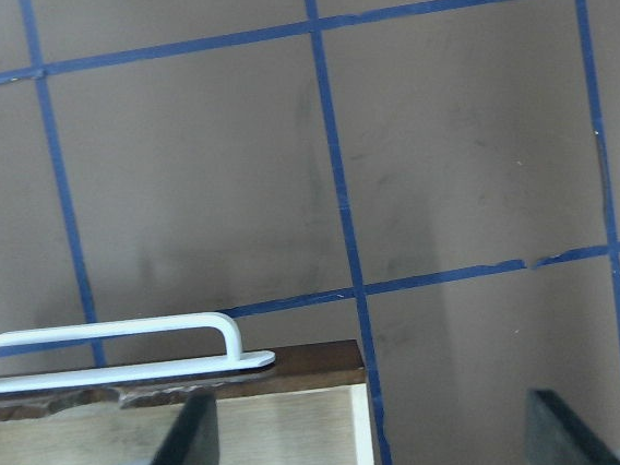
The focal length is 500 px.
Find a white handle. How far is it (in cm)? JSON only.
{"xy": [236, 360], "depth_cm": 31.2}
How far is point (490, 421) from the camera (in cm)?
48.0
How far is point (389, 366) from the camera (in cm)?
47.3
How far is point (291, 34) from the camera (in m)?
0.446
